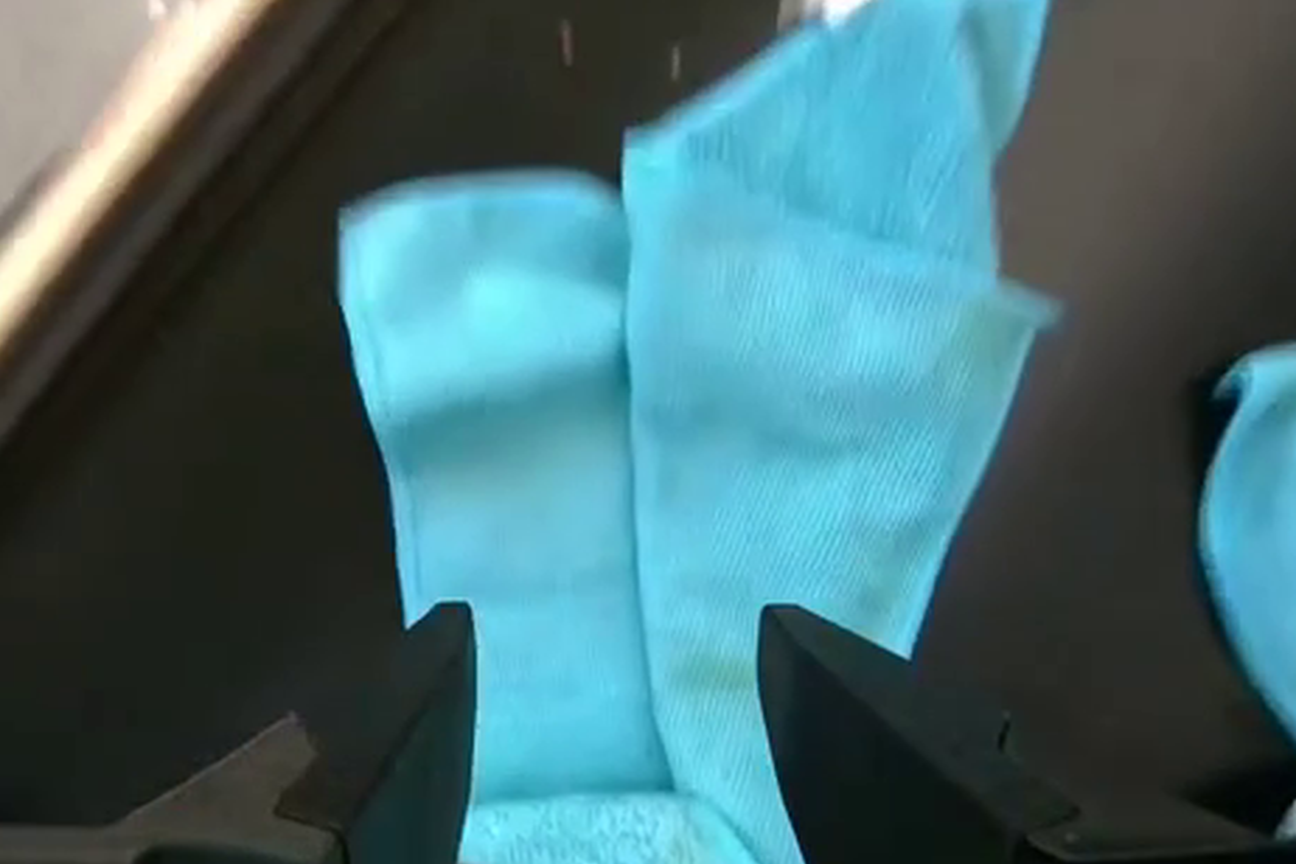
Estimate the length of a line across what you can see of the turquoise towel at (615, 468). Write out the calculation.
Physical size ≈ 16.9 cm
Edge pixels: (388, 468), (977, 468)
Size in the image = 977 - 388 = 589 px
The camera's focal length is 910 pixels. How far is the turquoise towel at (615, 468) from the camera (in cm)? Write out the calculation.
Depth = focal length · physical size / size in the image = 910 · 16.9 / 589 = 26.1 cm
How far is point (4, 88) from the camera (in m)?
0.264
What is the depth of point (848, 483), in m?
0.255
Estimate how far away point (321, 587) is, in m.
0.277
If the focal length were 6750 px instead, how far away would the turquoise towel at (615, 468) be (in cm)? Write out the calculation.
Depth = focal length · physical size / size in the image = 6750 · 16.9 / 589 = 193.7 cm
